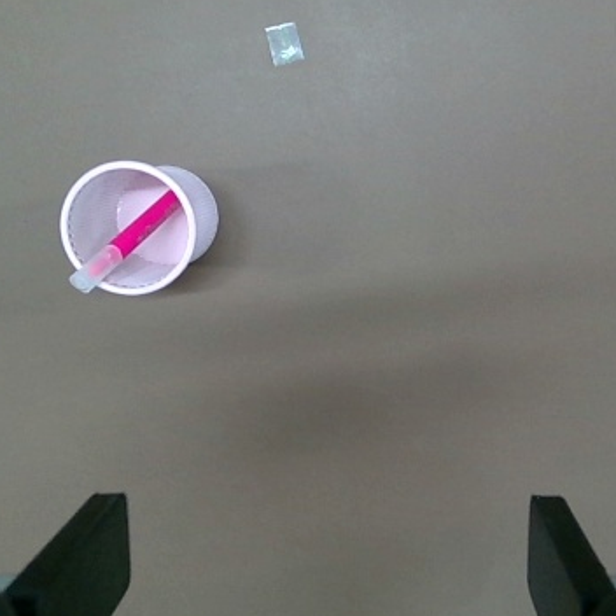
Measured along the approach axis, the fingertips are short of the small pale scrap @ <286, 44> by 38 cm.
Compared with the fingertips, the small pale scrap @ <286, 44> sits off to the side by 6 cm left.
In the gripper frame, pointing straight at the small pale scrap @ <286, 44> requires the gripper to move up.
